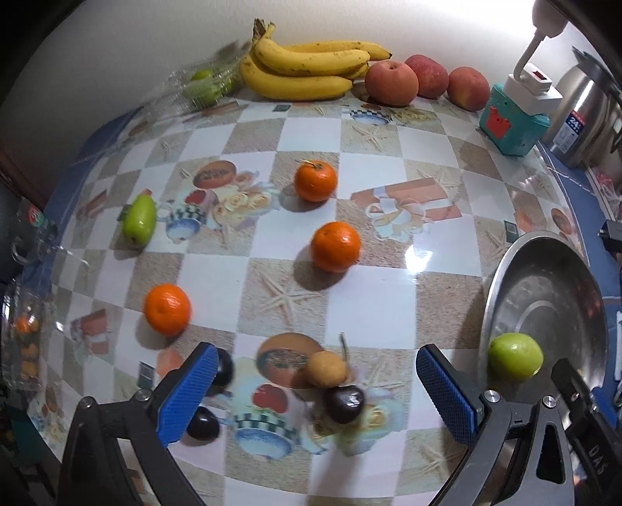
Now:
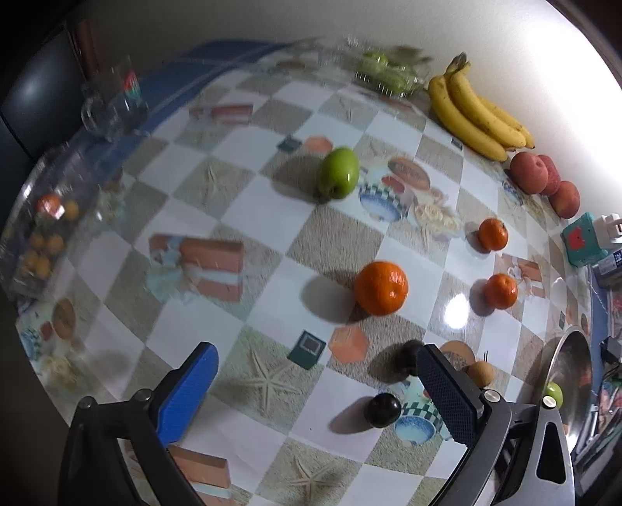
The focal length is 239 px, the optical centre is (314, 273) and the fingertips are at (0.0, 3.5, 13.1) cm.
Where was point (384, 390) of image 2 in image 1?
[204, 403]
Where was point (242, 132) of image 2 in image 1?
[100, 218]
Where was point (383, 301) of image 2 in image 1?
[155, 323]
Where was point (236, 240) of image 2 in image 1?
[102, 308]
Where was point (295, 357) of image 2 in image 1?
[141, 384]
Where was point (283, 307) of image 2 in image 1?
[128, 347]
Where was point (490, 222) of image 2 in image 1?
[299, 172]
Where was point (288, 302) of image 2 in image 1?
[129, 343]
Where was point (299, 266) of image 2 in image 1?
[132, 312]
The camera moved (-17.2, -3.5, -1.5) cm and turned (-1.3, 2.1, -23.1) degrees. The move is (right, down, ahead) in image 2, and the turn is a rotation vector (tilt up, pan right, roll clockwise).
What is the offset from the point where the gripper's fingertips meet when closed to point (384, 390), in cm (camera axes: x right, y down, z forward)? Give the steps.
In image 1: (204, 403)
Lens distortion: too large to triangulate
Estimated depth ~ 16.3 cm
Right of the camera ~ 5.4 cm
Down from the camera ~ 9.0 cm
From the fingertips = (right, down, depth) - fingertips = (5.4, 9.0, 16.3) - (0.0, 3.5, 13.1) = (5.4, 5.5, 3.2) cm
If I closed now, would that point be between the fingertips? no
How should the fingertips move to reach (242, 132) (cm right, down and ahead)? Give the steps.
In image 1: (100, 218)
Lens distortion: too large to triangulate
Estimated depth ~ 22.8 cm
Right of the camera ~ -8.2 cm
Down from the camera ~ -16.1 cm
From the fingertips = (right, down, depth) - fingertips = (-8.2, -16.1, 22.8) - (0.0, 3.5, 13.1) = (-8.2, -19.6, 9.7) cm
If I closed now, would that point be between the fingertips? no
